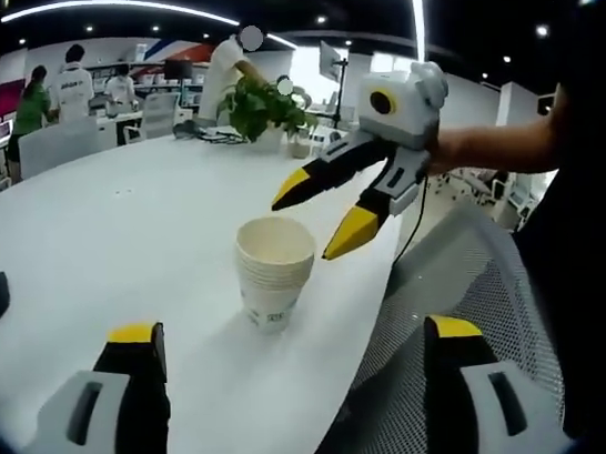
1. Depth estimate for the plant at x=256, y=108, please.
75.8 cm
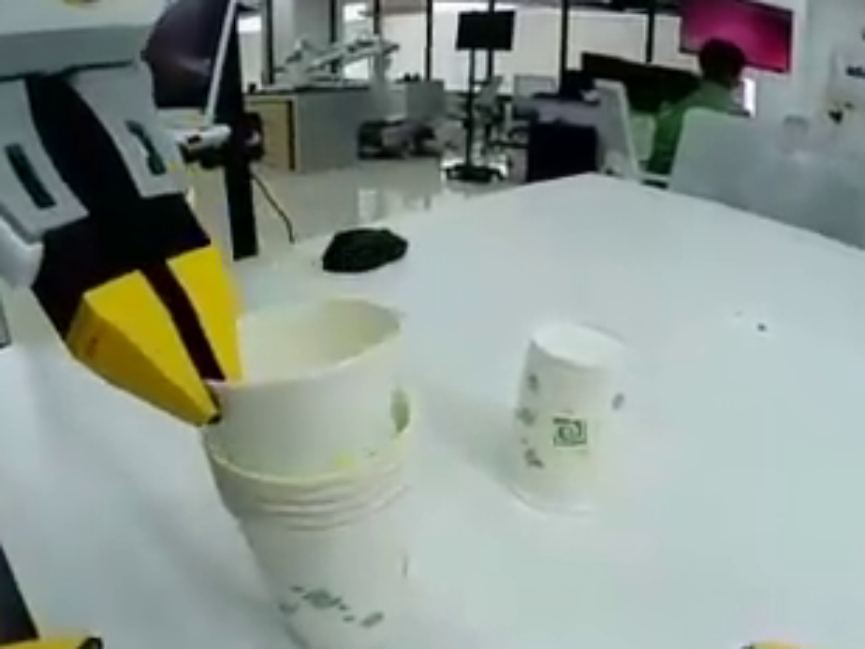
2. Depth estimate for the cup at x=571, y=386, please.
28.1 cm
